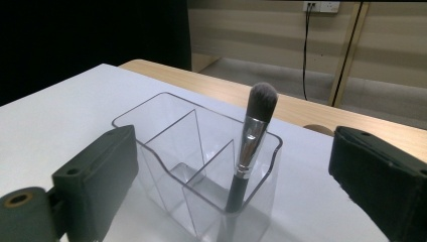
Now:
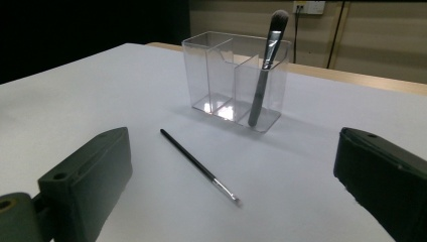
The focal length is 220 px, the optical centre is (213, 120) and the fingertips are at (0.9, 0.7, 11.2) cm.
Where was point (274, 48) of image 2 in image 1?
[253, 149]
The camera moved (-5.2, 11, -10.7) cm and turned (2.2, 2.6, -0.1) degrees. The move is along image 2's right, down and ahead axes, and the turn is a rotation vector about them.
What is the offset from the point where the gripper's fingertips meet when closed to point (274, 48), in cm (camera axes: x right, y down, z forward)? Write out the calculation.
Match in image 1: (253, 149)
Lens distortion: small
Corrected for the turn = (253, 149) rotated by (-2.2, -2.6, 0.1) degrees = (243, 157)
Parallax in y = 157 - 48 = 109 px
Pixels from centre = 157 - 120 = 37 px
Depth = (focal length × move down - pixels from centre × move ahead) / parallax = (220 × 11 - 37 × (-10.7)) / 109 = (2420 - (-395.9)) / 109 = 2815.9 / 109 = 25.8 cm
Right of the camera = (x - centre x) × depth / focal length = (274 - 213) × 25.8 / 220 = 7.2 cm
Down from the camera = (y - centre y) × depth / focal length = (48 - 120) × 25.8 / 220 = -8.4 cm
Offset = (right, down, depth) - fingertips = (7.2, -8.4, 25.8) - (0.9, 0.7, 11.2) = (6.3, -9.1, 14.6) cm
Between the fingers? no
